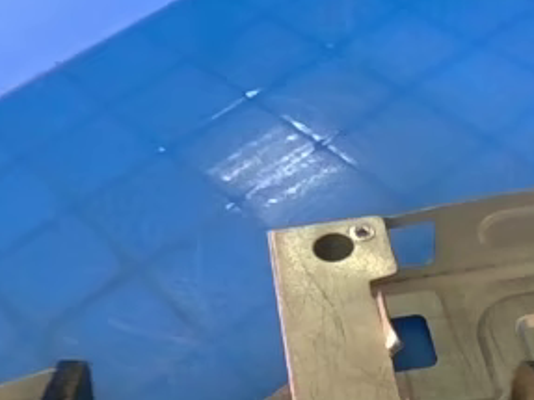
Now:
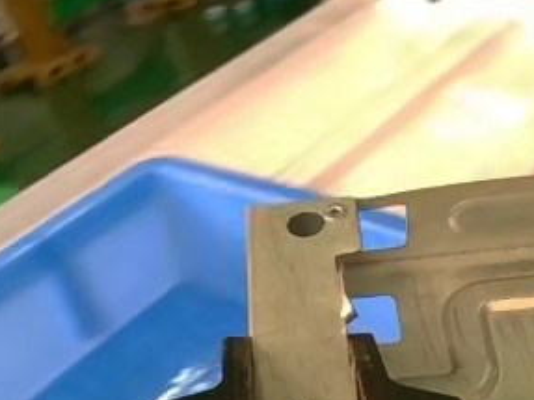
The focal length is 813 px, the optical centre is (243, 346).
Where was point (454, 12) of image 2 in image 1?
out of view
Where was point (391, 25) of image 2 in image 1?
out of view
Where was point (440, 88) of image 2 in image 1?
out of view
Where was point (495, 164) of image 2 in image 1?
out of view
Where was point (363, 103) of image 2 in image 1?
out of view
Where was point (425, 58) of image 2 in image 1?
out of view
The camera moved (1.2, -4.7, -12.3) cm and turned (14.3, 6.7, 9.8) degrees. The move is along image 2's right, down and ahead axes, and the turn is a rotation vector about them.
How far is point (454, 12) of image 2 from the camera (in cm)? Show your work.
Match in image 1: out of view, so can't triangulate
Depth by eye ~ 68.1 cm
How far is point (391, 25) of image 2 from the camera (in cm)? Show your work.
Match in image 1: out of view, so can't triangulate
Depth by eye ~ 68.6 cm
